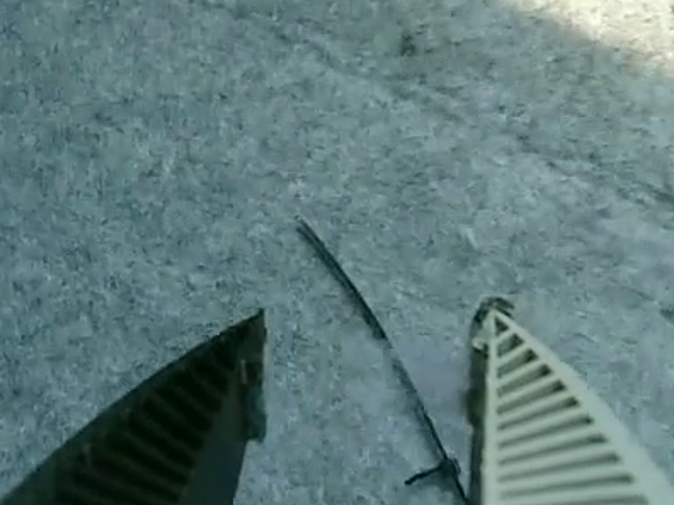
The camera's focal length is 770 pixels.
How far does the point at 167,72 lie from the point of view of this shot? 235 mm
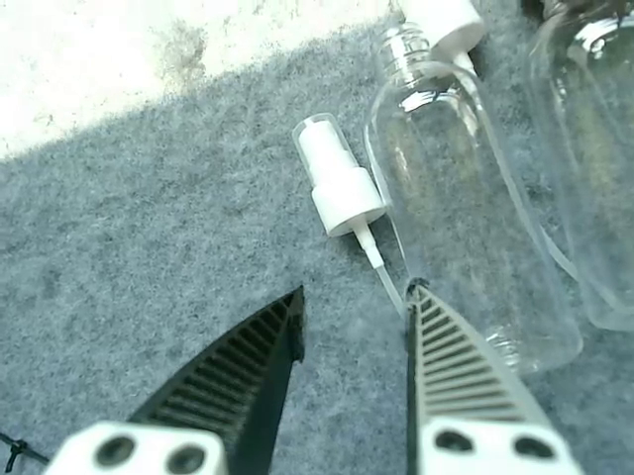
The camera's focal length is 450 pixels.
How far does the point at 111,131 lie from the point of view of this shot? 197 mm
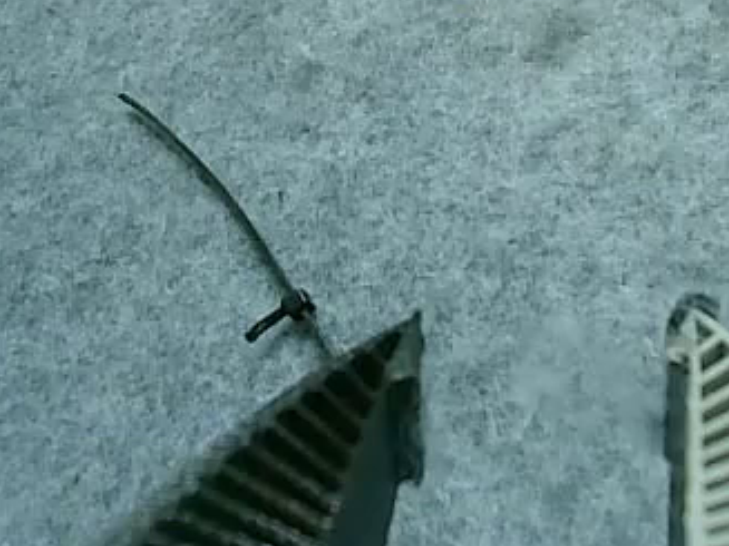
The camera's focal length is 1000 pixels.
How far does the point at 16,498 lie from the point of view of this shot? 212 mm
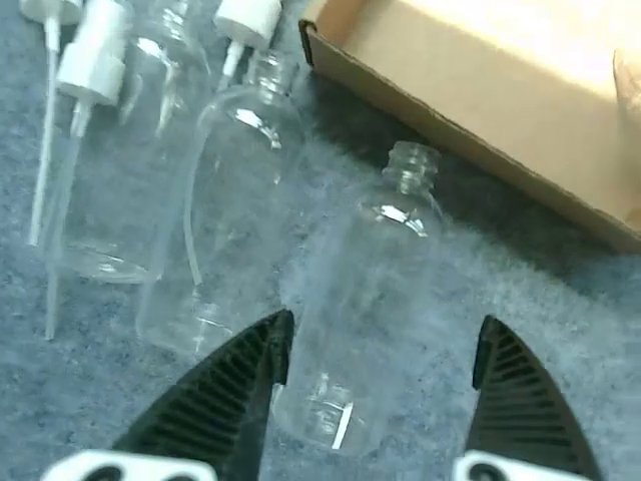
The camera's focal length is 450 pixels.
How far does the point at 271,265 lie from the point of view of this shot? 188 mm
